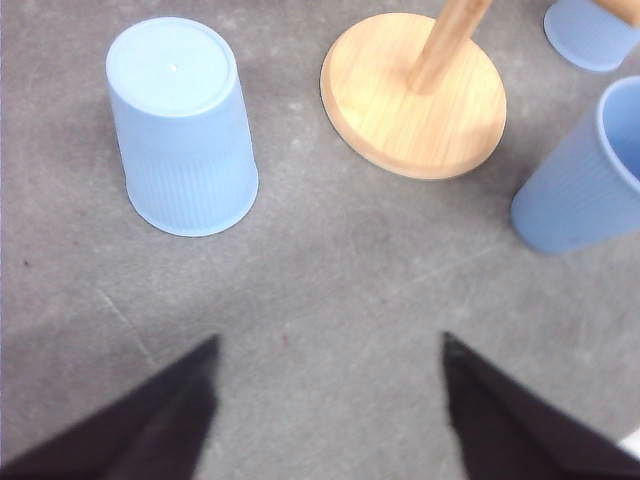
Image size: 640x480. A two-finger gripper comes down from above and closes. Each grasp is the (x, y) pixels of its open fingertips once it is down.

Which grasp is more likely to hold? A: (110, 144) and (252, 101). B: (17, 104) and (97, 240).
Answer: A

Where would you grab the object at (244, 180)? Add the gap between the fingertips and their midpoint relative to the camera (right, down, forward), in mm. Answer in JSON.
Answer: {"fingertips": [[96, 132], [263, 112]], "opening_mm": 83, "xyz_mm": [-77, -60, 234]}

